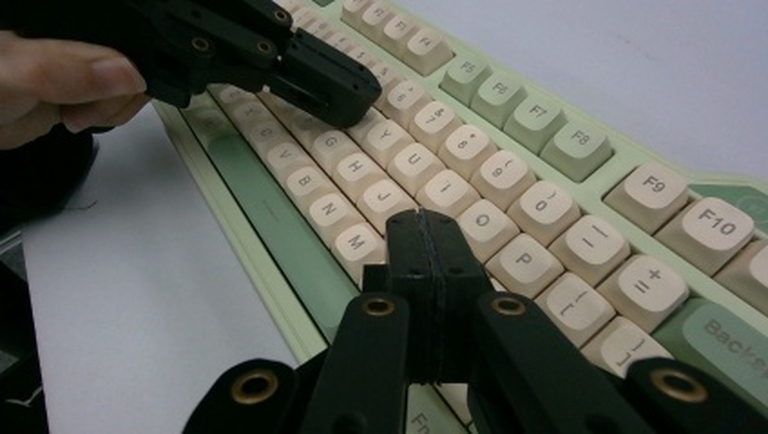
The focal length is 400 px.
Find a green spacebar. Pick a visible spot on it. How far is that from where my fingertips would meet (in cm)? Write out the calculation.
Where the fingertips would meet: pixel (414, 239), depth ≈ 11.2 cm
Green spacebar: pixel (317, 279), depth ≈ 13.8 cm
Forward = object depth - fingertip depth = 13.8 - 11.2 = 2.6 cm
Right of the fingertips ≈ -3.2 cm
Down from the fingertips ≈ 1.5 cm
Straight-line distance = √(forward² + right² + down²) = √(2.6² + (-3.2)² + 1.5²) = 4.4 cm
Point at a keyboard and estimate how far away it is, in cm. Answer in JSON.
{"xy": [625, 239], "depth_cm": 12.1}
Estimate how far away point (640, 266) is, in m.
0.114
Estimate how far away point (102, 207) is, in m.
0.214
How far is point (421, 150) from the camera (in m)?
0.156
